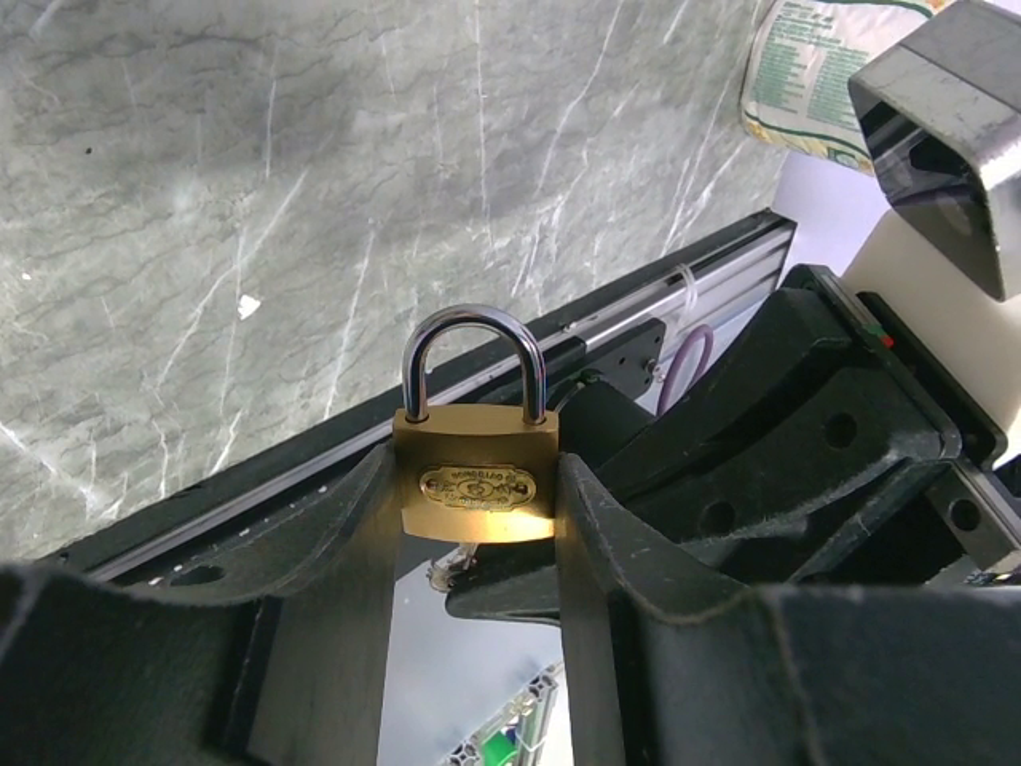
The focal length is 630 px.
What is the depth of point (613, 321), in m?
0.434
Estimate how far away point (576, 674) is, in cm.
9.2
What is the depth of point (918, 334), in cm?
14.0
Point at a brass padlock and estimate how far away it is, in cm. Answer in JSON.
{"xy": [476, 463], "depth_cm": 13.9}
